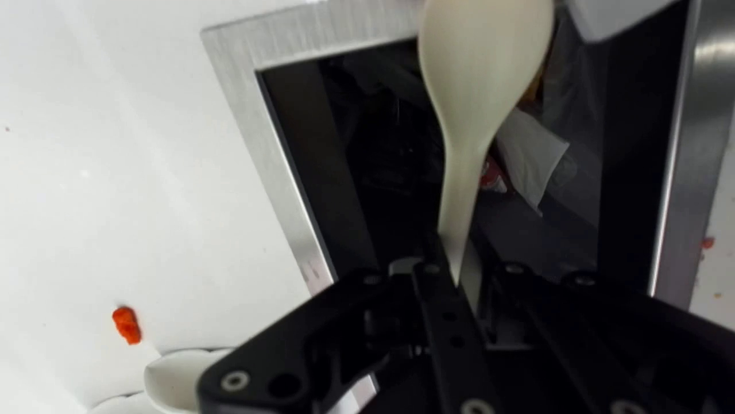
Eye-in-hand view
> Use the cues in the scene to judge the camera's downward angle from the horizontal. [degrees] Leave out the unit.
56
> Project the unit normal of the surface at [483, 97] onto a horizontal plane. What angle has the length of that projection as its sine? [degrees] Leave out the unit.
9
